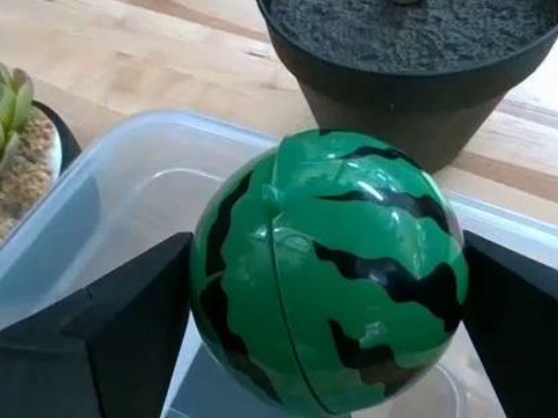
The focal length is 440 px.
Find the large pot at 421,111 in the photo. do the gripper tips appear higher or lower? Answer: Lower
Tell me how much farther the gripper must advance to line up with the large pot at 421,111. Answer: Approx. 5.7 centimetres
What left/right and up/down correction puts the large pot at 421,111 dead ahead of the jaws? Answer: Right 3.7 centimetres, up 2.2 centimetres
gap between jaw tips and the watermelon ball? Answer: Approx. 3.4 centimetres
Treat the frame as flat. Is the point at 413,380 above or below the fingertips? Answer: Below
